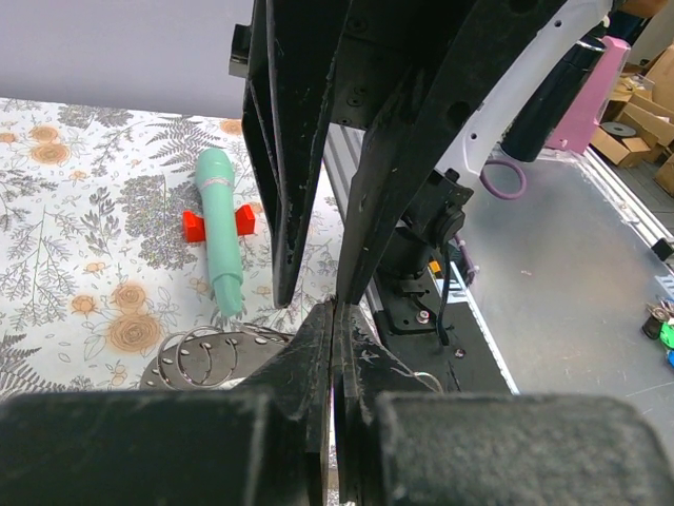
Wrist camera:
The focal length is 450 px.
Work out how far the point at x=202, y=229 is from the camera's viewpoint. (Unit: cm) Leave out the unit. 49.4
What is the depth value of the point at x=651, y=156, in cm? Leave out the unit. 296.0
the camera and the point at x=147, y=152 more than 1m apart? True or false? False.
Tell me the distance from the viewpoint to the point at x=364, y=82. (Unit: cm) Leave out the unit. 15.5
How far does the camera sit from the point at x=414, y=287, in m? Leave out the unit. 0.510
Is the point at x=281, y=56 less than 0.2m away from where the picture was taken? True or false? True.
